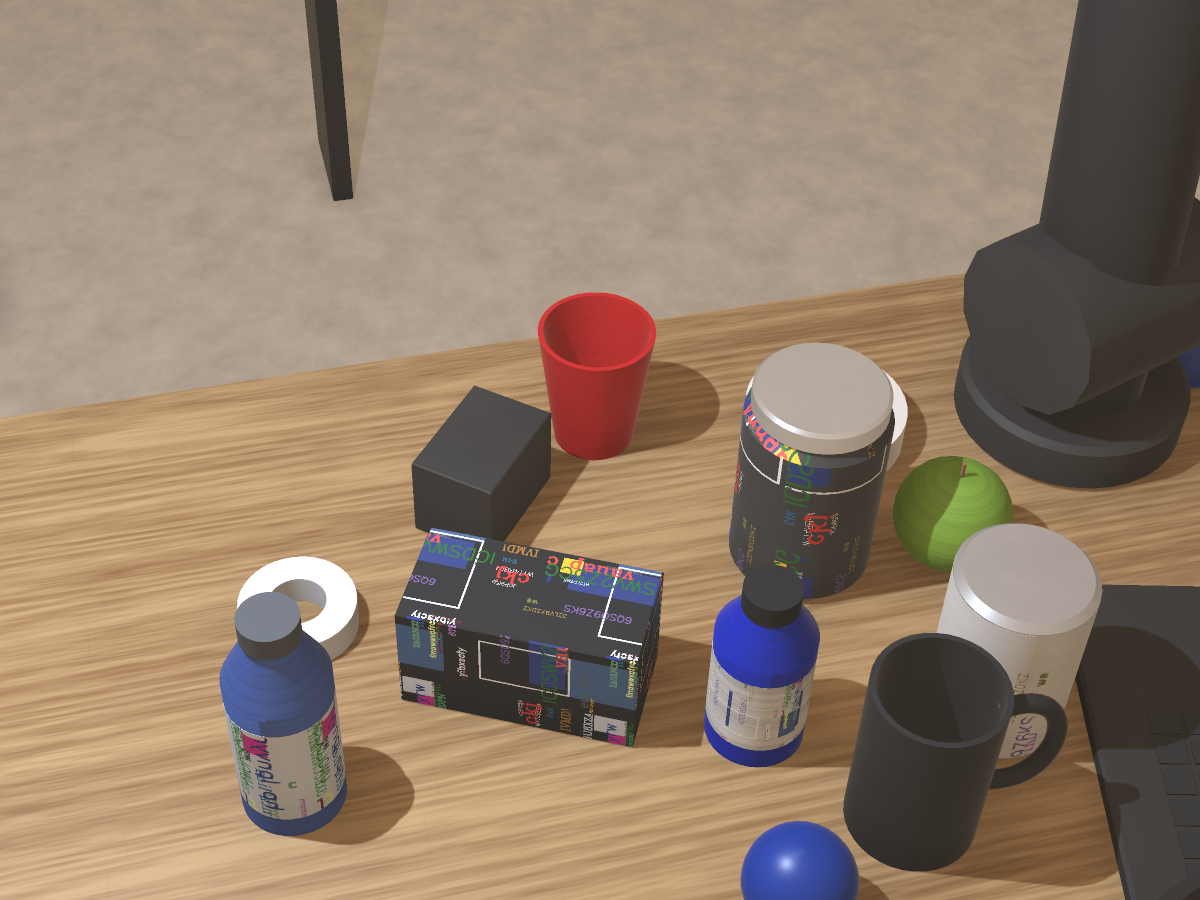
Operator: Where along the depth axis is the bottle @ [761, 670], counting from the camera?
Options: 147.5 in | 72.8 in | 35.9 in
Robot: 35.9 in
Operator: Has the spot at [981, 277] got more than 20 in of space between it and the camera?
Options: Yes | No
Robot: Yes
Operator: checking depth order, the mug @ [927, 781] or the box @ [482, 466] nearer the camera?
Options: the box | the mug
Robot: the mug
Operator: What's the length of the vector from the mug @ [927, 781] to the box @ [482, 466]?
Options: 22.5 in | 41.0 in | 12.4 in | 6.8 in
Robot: 12.4 in
